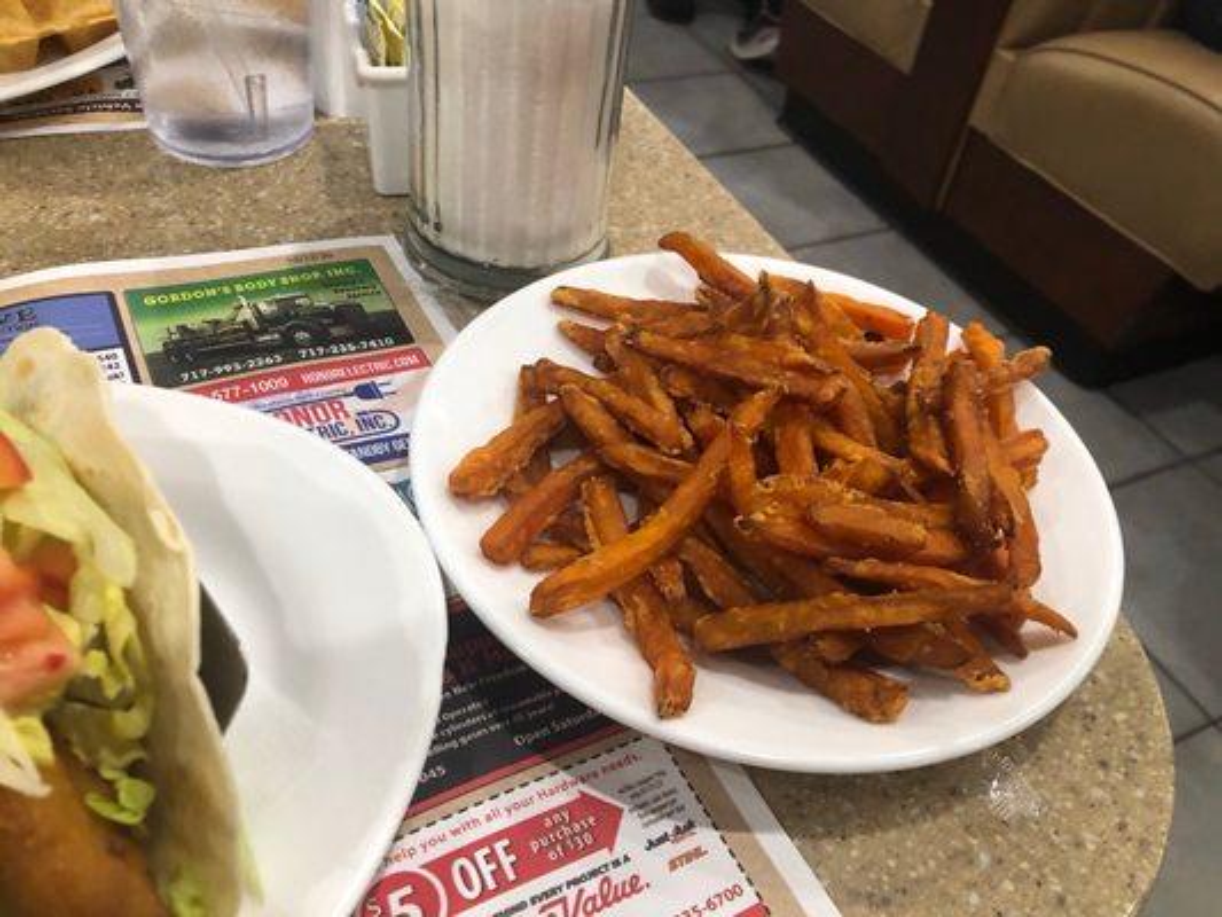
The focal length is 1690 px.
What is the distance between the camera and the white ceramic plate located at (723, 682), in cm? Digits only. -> 51.9
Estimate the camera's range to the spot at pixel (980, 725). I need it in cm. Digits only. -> 50.9
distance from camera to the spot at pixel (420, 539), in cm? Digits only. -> 52.5
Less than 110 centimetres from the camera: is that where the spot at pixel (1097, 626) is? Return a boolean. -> True
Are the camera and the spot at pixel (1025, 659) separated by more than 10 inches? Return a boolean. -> True
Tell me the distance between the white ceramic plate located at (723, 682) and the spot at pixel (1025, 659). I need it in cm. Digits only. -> 9.9
